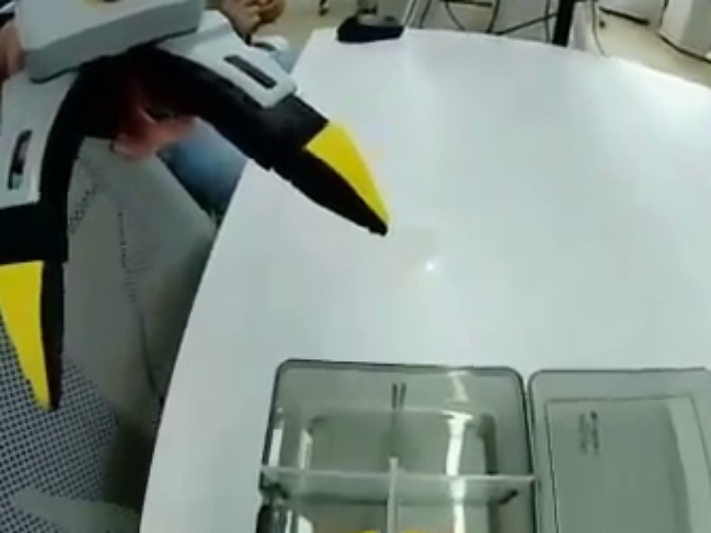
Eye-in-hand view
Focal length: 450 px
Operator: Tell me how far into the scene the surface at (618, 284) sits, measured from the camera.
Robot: 29.2 cm
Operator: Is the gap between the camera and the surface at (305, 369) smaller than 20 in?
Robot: Yes
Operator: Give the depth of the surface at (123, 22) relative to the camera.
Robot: 13.4 cm
